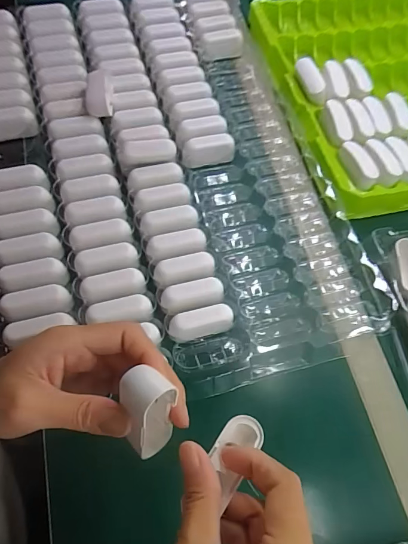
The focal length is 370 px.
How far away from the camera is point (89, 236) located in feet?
1.288

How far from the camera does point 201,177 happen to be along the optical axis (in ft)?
1.541

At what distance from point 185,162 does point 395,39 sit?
433mm

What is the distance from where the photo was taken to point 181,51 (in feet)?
1.794

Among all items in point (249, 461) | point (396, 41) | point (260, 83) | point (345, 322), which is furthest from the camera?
point (396, 41)

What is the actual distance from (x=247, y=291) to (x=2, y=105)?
36.4 cm

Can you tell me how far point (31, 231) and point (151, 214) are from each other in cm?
12.4

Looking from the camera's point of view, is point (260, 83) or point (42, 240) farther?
point (260, 83)

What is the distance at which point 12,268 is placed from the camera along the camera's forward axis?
14.34 inches

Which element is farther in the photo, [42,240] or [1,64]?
[1,64]

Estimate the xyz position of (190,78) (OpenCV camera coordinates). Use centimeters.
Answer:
(-1.7, -24.0, 52.0)

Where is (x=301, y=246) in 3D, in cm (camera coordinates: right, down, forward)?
(11.1, -2.6, 43.0)

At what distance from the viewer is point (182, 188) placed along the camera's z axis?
0.430 m

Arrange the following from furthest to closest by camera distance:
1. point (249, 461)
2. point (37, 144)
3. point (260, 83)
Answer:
point (260, 83) → point (37, 144) → point (249, 461)

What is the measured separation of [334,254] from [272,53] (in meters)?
0.315

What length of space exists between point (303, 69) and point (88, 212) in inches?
13.60

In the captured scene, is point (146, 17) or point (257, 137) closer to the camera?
point (257, 137)

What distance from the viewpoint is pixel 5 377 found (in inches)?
7.79

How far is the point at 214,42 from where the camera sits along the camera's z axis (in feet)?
1.887

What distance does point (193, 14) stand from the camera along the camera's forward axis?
0.585 m

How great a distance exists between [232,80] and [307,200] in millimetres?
222

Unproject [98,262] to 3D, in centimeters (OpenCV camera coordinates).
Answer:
(-10.5, -0.7, 37.6)

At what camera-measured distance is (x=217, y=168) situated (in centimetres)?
47.8
